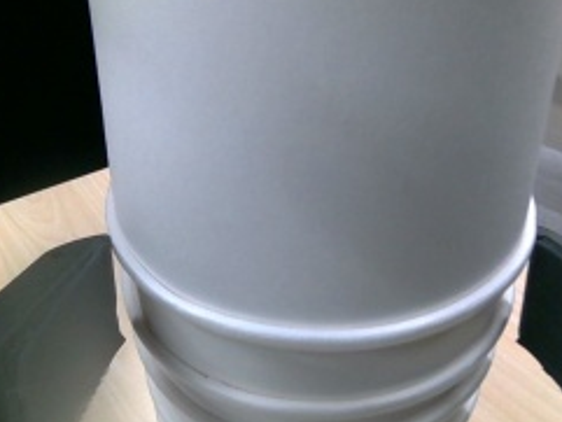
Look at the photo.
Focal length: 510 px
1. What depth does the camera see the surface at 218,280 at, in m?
about 0.068 m
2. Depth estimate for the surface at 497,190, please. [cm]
about 6.6 cm
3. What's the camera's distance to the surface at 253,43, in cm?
about 5.2 cm
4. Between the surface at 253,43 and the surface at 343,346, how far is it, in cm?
about 4.0 cm
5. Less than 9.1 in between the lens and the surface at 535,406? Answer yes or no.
no
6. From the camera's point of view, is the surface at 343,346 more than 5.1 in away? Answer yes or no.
no
